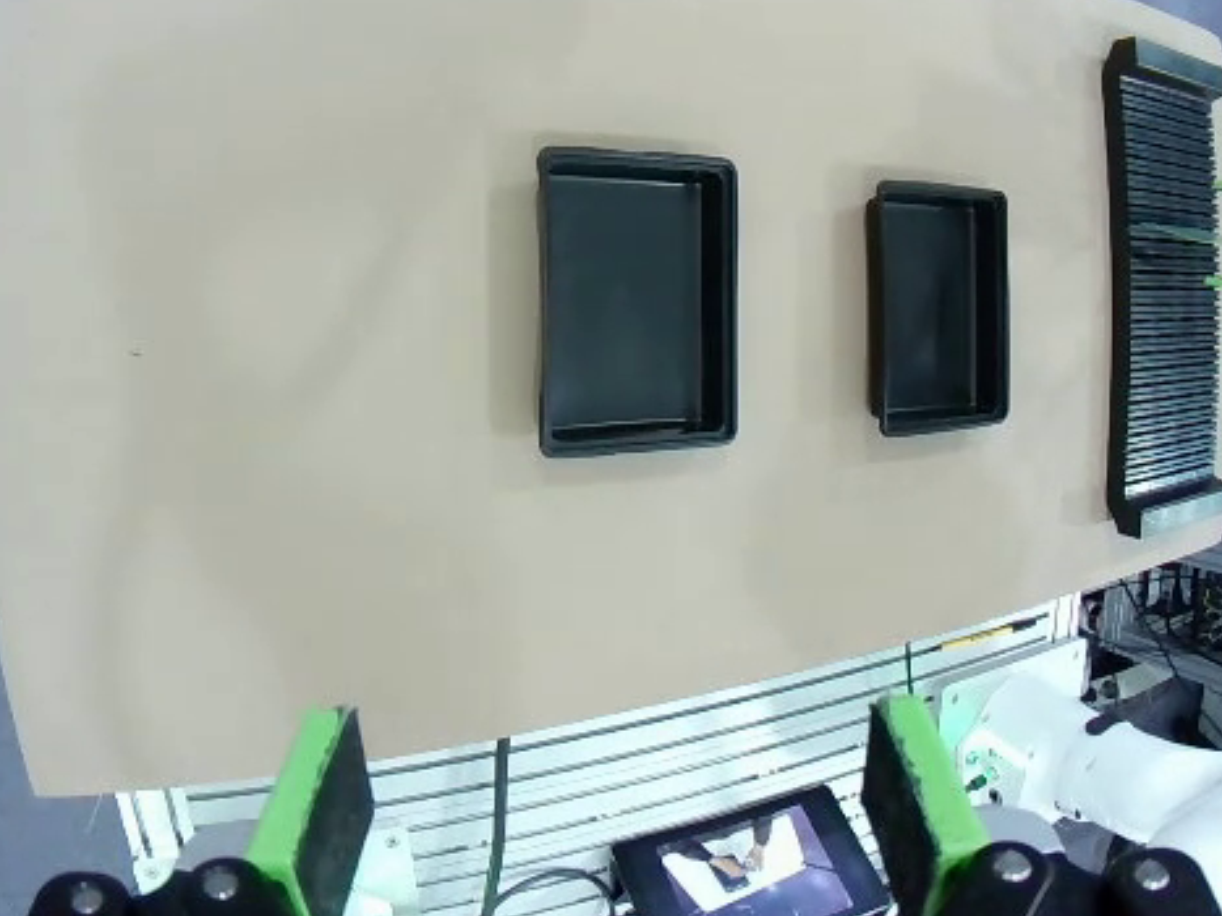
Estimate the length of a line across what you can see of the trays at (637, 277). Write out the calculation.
True size ≈ 19.0 cm
Edges: (637, 153), (637, 451)
Size in pixels = 451 − 153 = 298 px
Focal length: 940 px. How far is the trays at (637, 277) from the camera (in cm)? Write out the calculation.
Depth = focal length × true size / size in pixels = 940 × 19.0 / 298 = 59.9 cm
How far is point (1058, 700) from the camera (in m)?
0.94
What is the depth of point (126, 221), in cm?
48.2
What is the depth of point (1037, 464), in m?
0.80
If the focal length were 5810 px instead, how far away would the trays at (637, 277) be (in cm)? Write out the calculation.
Depth = focal length × true size / size in pixels = 5810 × 19.0 / 298 = 370.4 cm
